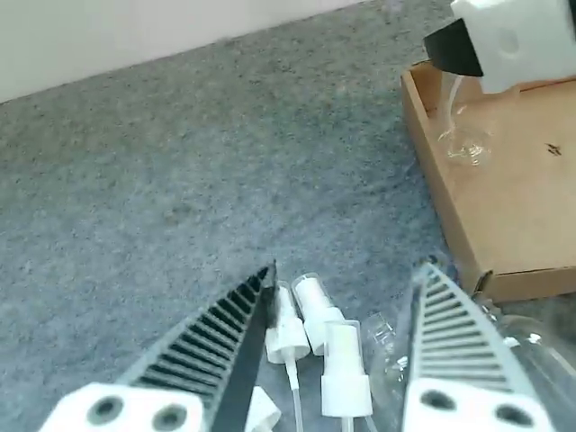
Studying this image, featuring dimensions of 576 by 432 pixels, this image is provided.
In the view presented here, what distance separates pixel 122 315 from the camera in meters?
0.257

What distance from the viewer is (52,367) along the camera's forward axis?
0.813ft

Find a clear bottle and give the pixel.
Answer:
(463, 135)

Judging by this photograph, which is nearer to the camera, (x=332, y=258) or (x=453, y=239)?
(x=453, y=239)

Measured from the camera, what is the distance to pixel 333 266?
0.247m

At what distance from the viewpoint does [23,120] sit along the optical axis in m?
0.395

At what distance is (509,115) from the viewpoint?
0.922 ft

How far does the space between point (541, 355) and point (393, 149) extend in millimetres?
152

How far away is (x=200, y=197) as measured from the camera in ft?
0.975

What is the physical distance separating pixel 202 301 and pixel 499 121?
23.2 cm

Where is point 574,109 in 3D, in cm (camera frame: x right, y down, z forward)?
(19.3, -7.1, 27.3)

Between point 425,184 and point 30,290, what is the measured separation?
10.95 inches

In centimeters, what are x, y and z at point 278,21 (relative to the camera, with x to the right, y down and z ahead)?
(-1.0, -18.9, 39.6)

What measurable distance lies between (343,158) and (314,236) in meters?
0.066

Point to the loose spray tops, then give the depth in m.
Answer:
(314, 328), 0.210 m

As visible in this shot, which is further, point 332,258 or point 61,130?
point 61,130

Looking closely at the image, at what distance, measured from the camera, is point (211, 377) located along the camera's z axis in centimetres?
8.7

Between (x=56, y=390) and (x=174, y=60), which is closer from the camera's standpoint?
(x=56, y=390)

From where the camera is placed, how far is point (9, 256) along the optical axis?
0.304 metres
